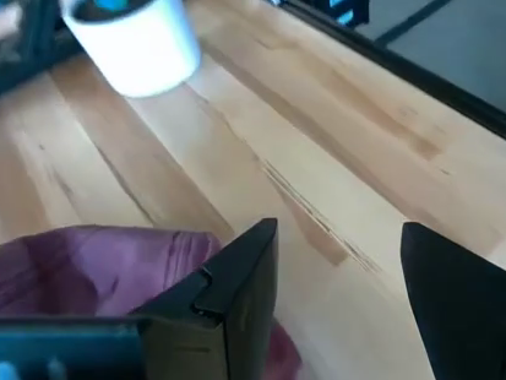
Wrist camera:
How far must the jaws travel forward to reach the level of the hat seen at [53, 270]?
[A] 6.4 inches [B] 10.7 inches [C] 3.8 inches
[C] 3.8 inches
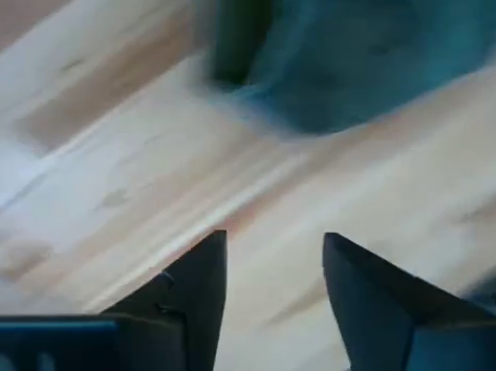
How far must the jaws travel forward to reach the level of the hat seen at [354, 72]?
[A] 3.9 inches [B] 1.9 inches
[A] 3.9 inches
